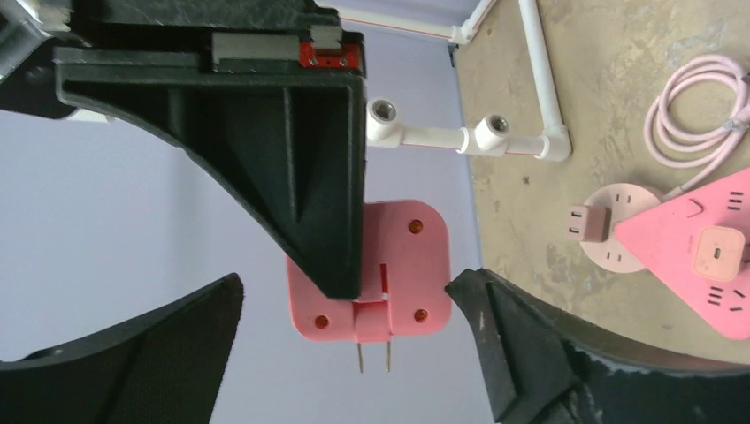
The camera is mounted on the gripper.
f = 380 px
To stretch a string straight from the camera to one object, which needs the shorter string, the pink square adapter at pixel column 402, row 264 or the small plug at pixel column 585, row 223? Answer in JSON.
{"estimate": "the pink square adapter"}

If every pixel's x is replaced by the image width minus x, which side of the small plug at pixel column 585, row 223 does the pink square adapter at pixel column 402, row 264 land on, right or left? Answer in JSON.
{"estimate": "right"}

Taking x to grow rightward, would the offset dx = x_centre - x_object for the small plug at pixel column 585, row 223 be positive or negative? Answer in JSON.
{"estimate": "negative"}

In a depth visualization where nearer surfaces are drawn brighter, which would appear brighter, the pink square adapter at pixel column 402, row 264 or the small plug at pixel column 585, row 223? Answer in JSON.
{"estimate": "the pink square adapter"}

